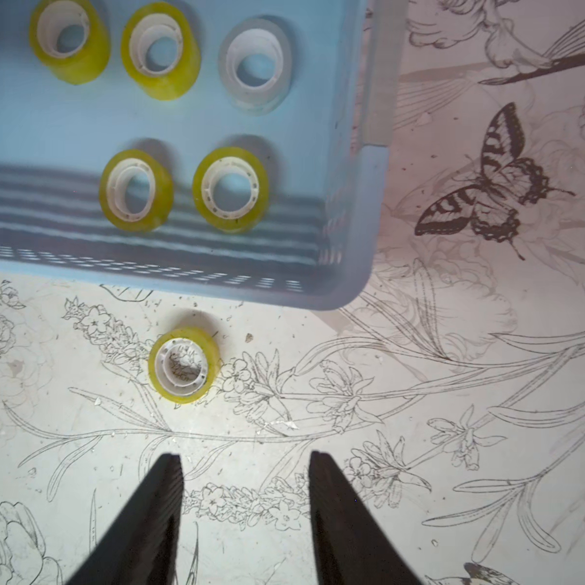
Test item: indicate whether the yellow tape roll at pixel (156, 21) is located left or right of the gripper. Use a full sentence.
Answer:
To bring the tool in line with the yellow tape roll at pixel (156, 21), nudge it left.
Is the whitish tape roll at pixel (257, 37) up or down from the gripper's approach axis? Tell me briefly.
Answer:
Shift up.
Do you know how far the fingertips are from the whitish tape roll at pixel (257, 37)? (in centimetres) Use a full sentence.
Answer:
The whitish tape roll at pixel (257, 37) sits 22.6 centimetres from the gripper's fingertips.
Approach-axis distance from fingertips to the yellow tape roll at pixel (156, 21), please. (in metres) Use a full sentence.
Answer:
To be level with the yellow tape roll at pixel (156, 21), the gripper must still advance 0.196 metres.
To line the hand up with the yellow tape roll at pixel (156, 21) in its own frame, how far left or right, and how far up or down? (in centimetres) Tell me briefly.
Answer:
Move the gripper 5.9 centimetres left and 13.7 centimetres up.
